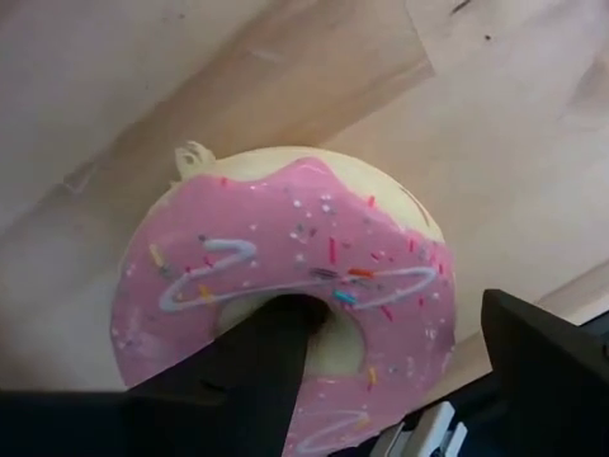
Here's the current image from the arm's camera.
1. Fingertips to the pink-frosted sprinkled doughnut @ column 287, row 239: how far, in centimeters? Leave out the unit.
4.2
